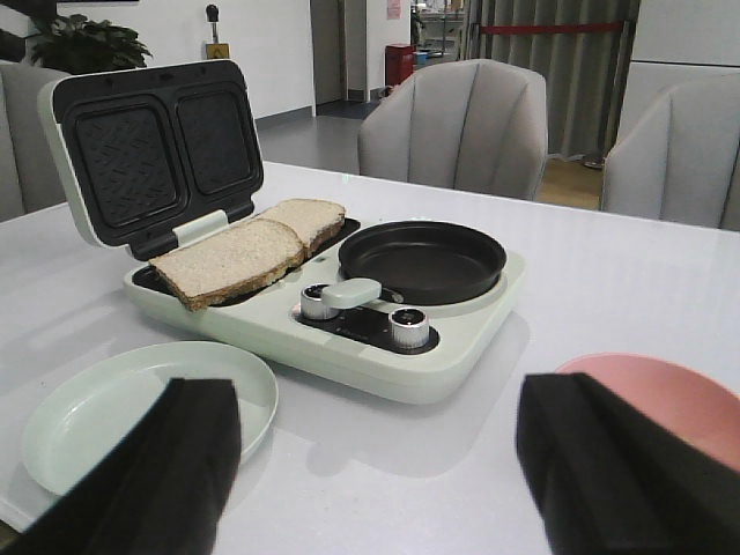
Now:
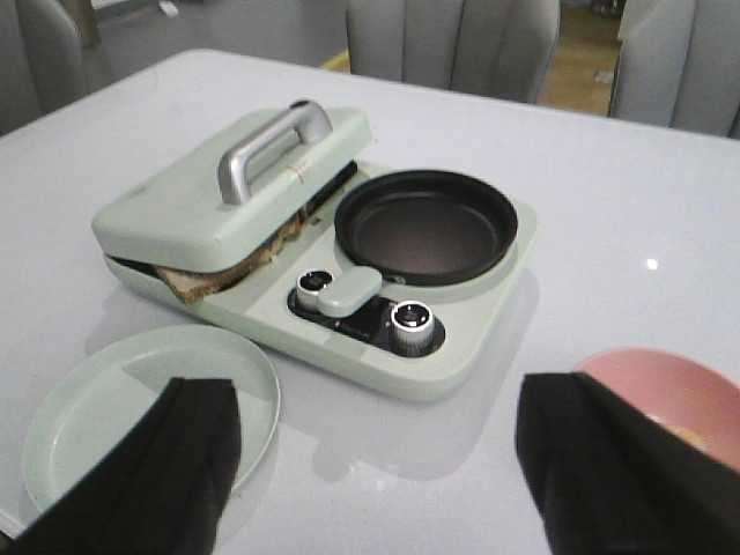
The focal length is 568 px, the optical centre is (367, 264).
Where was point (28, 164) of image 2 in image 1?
[58, 229]
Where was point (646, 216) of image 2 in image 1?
[633, 277]
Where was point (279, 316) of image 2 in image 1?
[282, 322]
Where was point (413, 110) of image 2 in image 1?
[415, 198]
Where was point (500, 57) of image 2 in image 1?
[496, 173]
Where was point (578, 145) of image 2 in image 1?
[567, 225]
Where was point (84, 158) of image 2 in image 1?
hidden
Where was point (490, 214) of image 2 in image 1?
[482, 257]
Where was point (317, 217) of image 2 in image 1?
[321, 257]
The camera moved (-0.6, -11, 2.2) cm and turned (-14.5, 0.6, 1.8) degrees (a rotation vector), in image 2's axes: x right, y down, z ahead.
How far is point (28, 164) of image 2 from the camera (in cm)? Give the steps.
Match in image 1: (58, 229)
Lens distortion: small
Without the rotation = (58, 229) rotated by (14.5, -0.6, -1.8) degrees = (32, 89)
Parallax in y = 89 − 164 = -75 px
Pixels from centre = 89 − 264 = -175 px
Depth = (focal length × move down − pixels from centre × move ahead) ÷ parallax = (568 × (-11) − (-175) × 2.2) ÷ (-75) = (-6248 − (-385)) ÷ (-75) = -5863 ÷ (-75) = 78.2 cm
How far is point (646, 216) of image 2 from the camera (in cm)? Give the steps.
Match in image 1: (633, 277)
Lens distortion: small
Without the rotation = (633, 277) rotated by (14.5, -0.6, -1.8) degrees = (631, 123)
Parallax in y = 123 − 216 = -93 px
Pixels from centre = 123 − 264 = -141 px
Depth = (focal length × move down − pixels from centre × move ahead) ÷ parallax = (568 × (-11) − (-141) × 2.2) ÷ (-93) = (-6248 − (-310.2)) ÷ (-93) = -5937.8 ÷ (-93) = 63.8 cm
